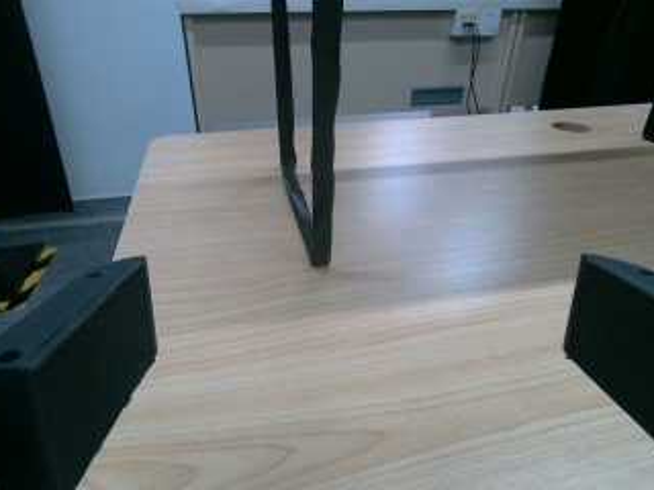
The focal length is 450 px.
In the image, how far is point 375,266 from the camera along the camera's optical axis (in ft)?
1.07

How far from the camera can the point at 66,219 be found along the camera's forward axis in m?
1.68

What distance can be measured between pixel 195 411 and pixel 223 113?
1.53 m

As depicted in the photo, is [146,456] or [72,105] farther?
[72,105]

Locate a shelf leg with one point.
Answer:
[313, 194]

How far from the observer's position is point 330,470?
0.620 ft

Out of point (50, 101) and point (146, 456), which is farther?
point (50, 101)

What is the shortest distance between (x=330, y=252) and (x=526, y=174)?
279 millimetres

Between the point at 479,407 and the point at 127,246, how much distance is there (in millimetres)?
279

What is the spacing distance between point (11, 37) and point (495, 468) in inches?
61.77

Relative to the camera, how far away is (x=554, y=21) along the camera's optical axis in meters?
1.73

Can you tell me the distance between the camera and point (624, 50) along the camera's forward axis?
1.40 meters

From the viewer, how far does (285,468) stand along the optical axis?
0.19 metres

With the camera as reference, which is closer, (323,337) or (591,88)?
(323,337)

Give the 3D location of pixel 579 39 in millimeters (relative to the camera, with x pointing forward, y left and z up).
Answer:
(1497, -838, 684)

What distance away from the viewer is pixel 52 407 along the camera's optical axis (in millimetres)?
59

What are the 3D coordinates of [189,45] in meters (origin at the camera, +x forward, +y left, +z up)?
(1.470, 0.464, 0.670)

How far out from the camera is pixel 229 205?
0.41 meters
